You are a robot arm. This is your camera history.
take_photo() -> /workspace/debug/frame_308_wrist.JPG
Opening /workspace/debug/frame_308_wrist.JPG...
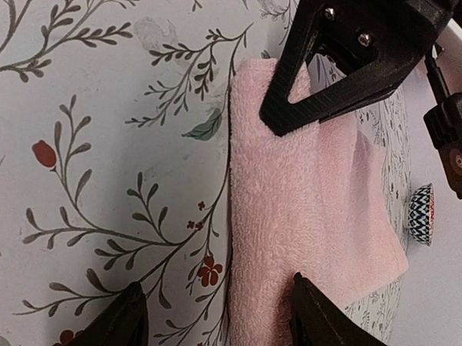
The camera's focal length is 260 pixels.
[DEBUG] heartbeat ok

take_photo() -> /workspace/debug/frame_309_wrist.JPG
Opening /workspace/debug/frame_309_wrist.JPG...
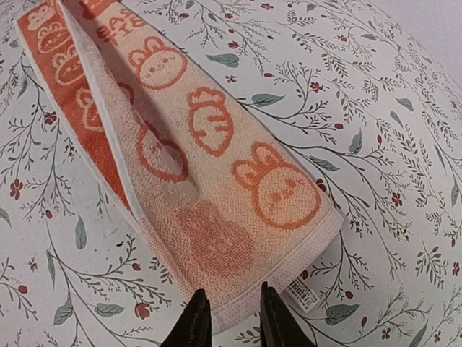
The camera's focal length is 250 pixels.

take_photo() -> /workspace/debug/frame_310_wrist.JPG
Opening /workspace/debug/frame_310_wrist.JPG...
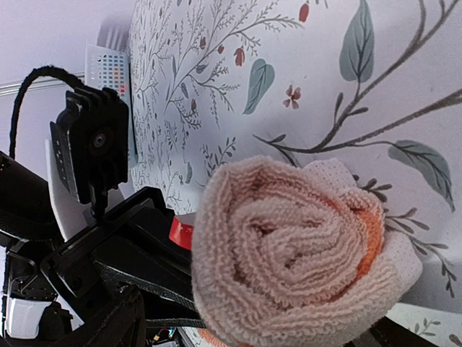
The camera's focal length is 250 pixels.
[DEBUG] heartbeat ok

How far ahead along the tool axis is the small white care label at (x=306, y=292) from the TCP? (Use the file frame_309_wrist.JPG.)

About 48 millimeters

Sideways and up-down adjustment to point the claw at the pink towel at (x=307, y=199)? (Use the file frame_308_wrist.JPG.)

Right by 42 millimeters, up by 20 millimeters

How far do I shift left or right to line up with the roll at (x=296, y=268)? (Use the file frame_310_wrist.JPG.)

Right by 16 millimeters

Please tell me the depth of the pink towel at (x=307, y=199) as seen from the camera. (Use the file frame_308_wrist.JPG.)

About 117 millimeters

